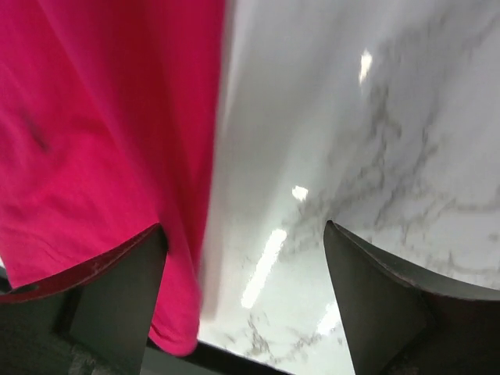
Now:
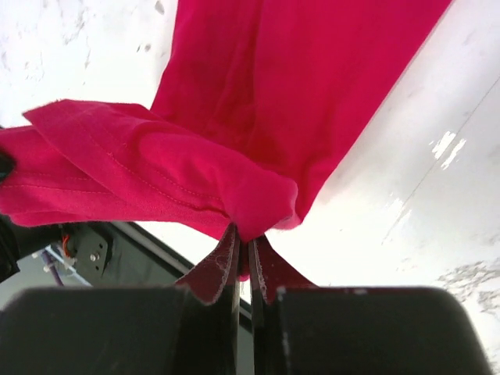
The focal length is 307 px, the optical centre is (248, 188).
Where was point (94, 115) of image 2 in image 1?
out of view
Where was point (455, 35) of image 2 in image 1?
out of view
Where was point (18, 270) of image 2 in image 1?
out of view
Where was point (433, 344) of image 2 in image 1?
on the gripper
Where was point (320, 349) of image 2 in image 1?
on the gripper
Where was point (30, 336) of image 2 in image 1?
on the gripper
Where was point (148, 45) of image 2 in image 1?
out of view
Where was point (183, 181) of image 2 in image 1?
out of view
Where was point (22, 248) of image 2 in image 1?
out of view
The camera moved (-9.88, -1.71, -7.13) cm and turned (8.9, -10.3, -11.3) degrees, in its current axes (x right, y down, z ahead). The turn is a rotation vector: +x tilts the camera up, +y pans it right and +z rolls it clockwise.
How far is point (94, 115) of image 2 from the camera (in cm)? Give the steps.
Same point in image 1: out of view, so can't triangulate
Estimated depth ≈ 15.1 cm
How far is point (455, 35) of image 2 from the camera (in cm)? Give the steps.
Same point in image 1: out of view, so can't triangulate
Estimated depth ≈ 17.1 cm
